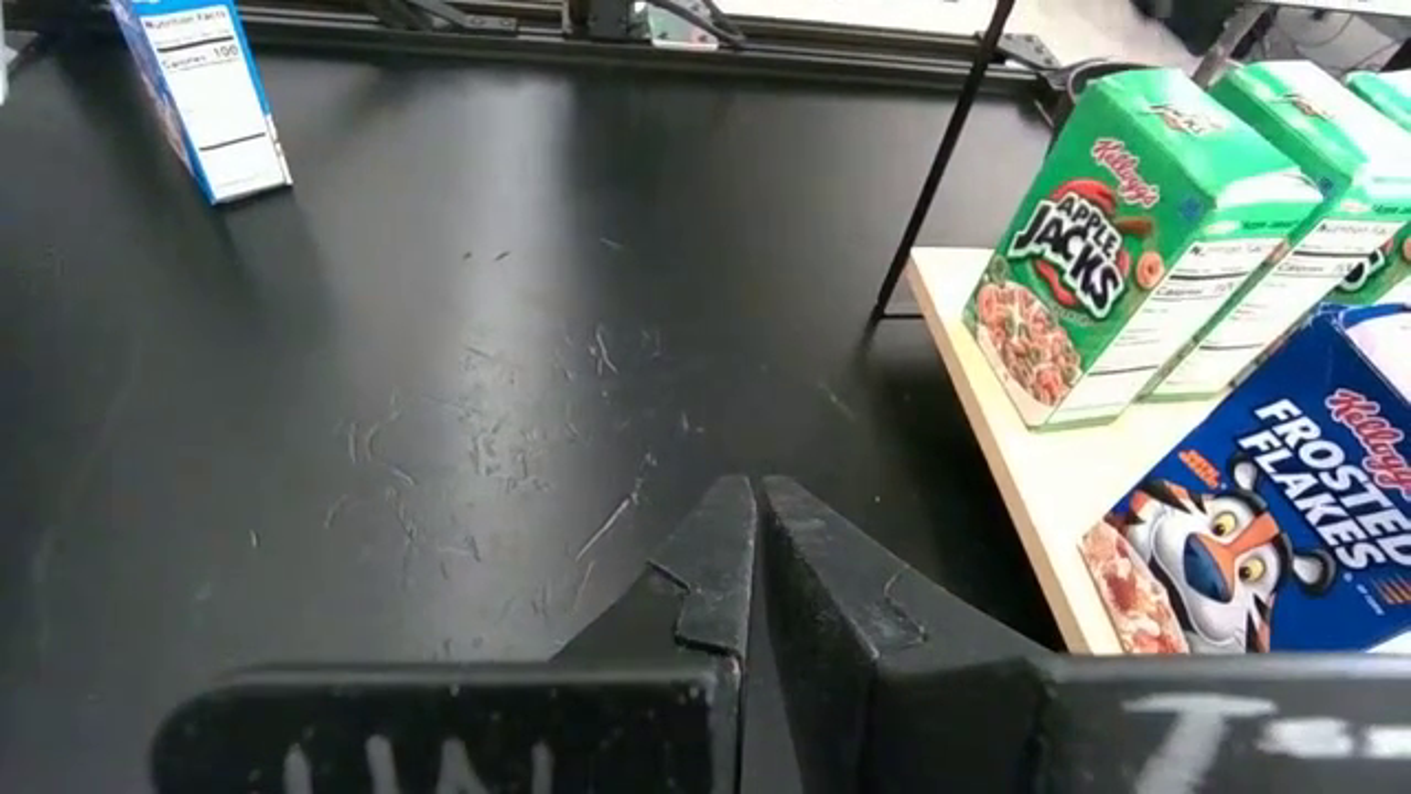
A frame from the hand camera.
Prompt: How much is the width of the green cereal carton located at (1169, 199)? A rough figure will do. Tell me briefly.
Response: The green cereal carton located at (1169, 199) measures 84 mm across.

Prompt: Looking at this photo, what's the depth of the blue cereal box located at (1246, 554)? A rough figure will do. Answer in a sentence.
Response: The blue cereal box located at (1246, 554) appears at a camera distance of 203 mm.

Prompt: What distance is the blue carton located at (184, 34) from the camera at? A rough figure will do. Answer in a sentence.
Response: The scene depth at the blue carton located at (184, 34) is 340 mm.

